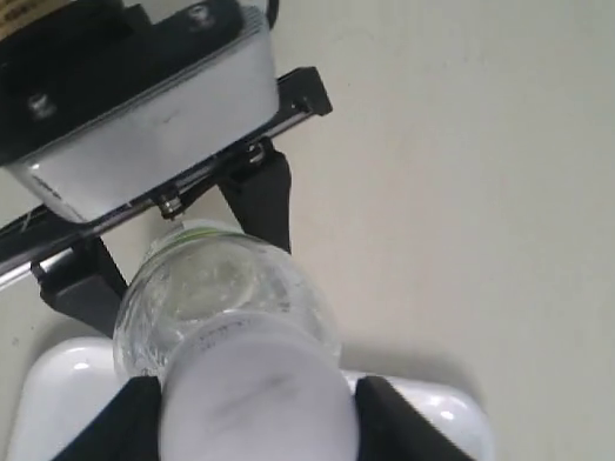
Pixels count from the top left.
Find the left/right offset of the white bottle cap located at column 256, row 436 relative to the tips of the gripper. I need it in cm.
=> Something like 0.1 cm left.
